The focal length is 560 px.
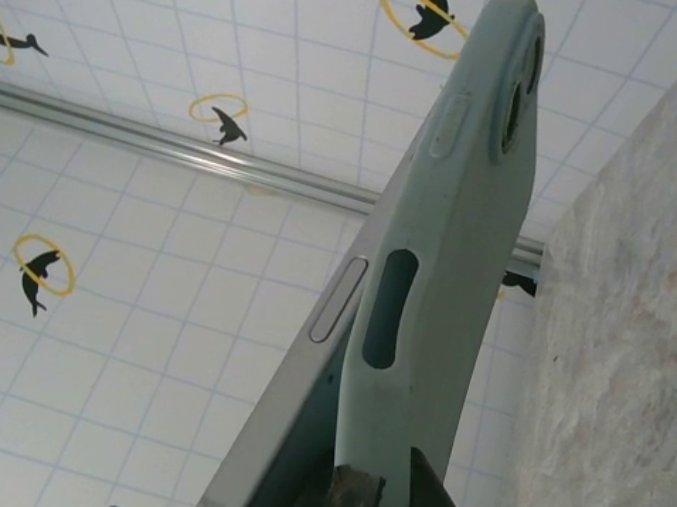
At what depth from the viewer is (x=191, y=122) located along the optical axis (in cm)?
82.3

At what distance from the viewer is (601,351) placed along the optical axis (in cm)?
47.0

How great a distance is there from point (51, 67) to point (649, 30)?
2.478 ft

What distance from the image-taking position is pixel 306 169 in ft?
2.755

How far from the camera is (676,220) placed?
40.9cm

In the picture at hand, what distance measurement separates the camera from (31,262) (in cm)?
78.9

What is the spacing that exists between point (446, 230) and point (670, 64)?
51.6 cm

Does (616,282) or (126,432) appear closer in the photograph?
(616,282)

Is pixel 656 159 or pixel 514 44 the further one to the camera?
pixel 656 159

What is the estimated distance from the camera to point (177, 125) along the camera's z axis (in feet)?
2.758

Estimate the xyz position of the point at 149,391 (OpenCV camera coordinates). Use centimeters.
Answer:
(-24.6, 18.0, 72.4)

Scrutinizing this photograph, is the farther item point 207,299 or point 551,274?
point 207,299

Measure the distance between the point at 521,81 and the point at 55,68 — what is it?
2.745 feet

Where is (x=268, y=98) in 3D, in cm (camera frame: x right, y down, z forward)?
(-8.9, -19.8, 72.3)

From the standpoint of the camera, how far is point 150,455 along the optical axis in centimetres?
69.0

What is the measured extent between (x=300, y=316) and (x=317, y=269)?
0.075 m

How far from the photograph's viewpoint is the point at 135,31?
69.3cm

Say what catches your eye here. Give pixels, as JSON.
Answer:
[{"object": "case wall", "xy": [470, 191]}]
